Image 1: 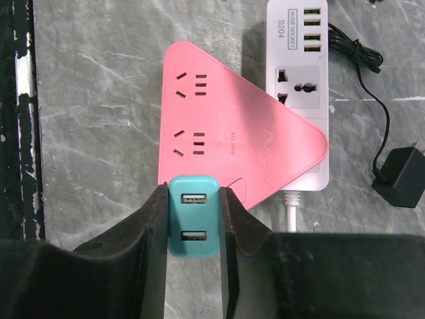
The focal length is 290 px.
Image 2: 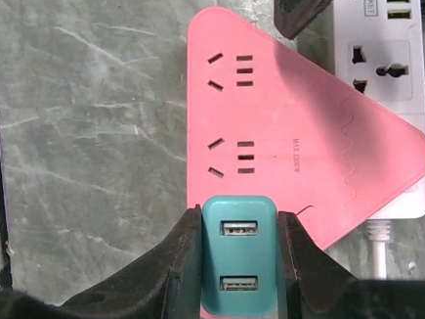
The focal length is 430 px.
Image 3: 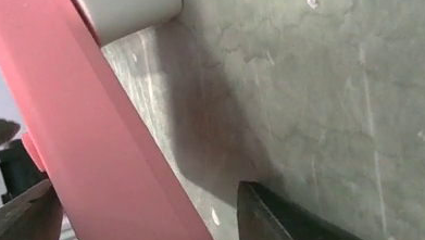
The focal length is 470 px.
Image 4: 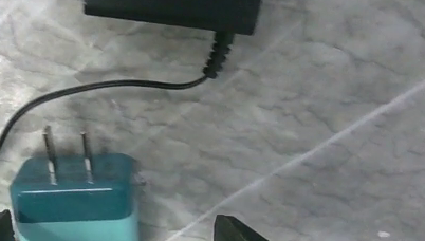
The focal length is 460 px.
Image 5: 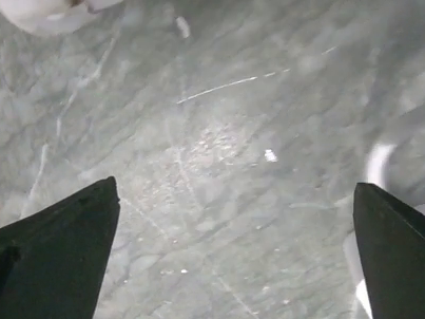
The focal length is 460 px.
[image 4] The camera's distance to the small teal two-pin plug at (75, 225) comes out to 14.5 centimetres.
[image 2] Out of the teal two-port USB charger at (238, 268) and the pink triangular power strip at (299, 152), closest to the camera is the teal two-port USB charger.
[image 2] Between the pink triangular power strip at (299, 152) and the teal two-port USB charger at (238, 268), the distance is 7.5 centimetres.
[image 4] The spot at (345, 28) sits 16.2 centimetres from the camera.
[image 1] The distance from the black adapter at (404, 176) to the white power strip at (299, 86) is 13.6 centimetres.
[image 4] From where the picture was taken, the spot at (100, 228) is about 14.6 centimetres away.
